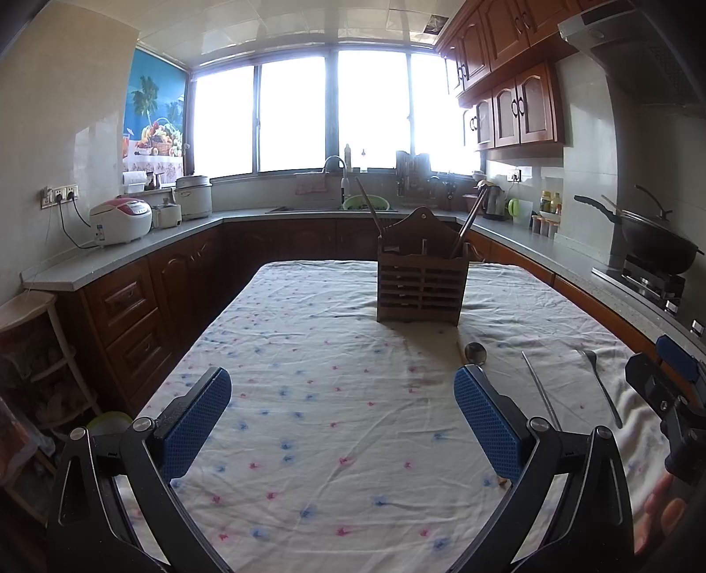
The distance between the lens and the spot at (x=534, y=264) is 74 cm.
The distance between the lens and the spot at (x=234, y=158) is 209 cm.
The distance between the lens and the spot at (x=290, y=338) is 40 cm.
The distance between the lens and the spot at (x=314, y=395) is 29 cm.
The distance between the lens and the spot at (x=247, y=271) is 165 cm.
